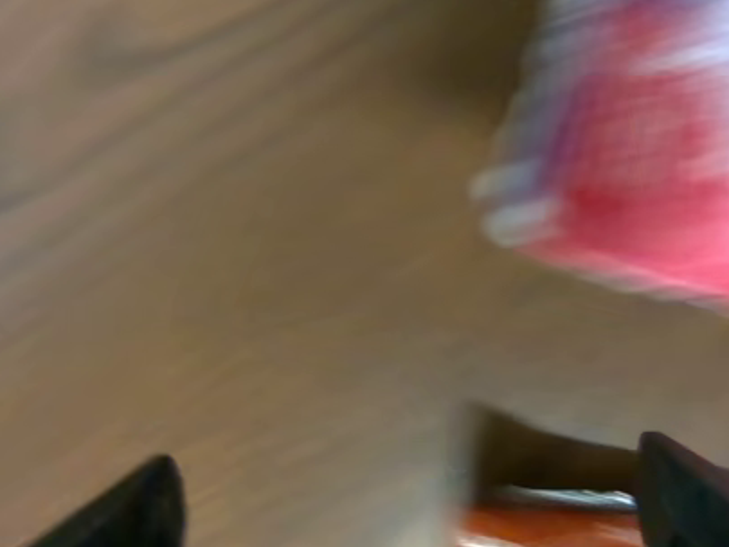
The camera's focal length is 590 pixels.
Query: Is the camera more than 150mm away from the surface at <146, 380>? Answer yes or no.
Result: Yes.
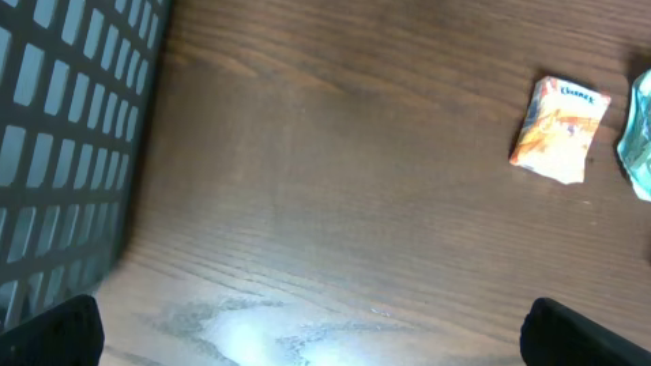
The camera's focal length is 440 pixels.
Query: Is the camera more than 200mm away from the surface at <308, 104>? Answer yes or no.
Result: Yes.
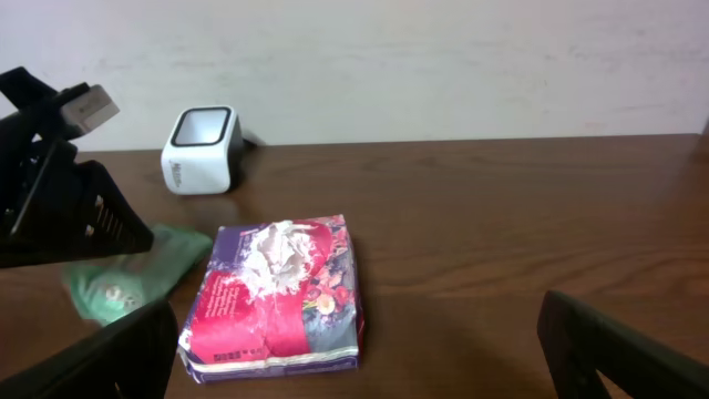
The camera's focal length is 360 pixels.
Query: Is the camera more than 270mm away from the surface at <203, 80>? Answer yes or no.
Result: Yes.
